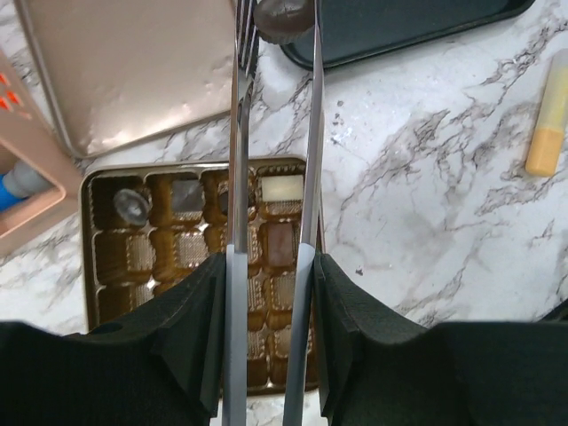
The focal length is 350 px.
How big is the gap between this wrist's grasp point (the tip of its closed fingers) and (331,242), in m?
0.178

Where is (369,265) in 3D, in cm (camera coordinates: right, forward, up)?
(7.6, 32.1, -4.5)

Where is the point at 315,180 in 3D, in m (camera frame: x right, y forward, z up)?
(0.011, 0.139, 0.015)

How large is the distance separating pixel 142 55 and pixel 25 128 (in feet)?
0.384

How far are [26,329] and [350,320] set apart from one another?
5.9cm

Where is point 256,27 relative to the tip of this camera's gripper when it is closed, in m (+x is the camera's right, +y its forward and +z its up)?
(-0.006, 0.002, 0.102)

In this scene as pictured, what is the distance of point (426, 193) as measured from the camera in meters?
0.322

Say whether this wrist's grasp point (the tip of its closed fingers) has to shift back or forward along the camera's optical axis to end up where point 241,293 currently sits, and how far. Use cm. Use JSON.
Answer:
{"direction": "back", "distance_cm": 2.3}

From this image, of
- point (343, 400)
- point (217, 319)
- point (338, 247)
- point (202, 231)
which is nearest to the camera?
point (343, 400)

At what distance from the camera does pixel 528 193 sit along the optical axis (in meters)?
0.323

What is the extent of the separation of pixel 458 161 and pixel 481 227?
2.59 inches

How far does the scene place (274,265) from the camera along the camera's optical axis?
30.0 centimetres

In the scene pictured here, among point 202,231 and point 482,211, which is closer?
point 202,231

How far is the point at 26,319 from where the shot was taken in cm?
31.7

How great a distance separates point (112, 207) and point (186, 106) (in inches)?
4.40

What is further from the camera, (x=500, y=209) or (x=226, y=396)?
(x=500, y=209)

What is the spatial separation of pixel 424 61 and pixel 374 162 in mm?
107

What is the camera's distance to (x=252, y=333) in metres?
0.289

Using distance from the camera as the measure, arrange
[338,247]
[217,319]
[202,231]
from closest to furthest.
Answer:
[217,319] < [202,231] < [338,247]

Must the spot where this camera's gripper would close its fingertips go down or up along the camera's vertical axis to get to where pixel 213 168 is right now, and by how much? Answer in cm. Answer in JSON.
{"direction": "up", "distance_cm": 5.7}

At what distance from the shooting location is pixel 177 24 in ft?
1.043

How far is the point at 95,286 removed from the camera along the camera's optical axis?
0.875ft

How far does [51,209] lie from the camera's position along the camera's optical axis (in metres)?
0.283

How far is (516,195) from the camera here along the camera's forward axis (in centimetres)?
32.3

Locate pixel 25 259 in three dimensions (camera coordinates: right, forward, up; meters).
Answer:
(-0.242, 0.318, -0.039)

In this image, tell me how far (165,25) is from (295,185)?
19.2 cm

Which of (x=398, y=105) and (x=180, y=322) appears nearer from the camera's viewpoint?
(x=180, y=322)
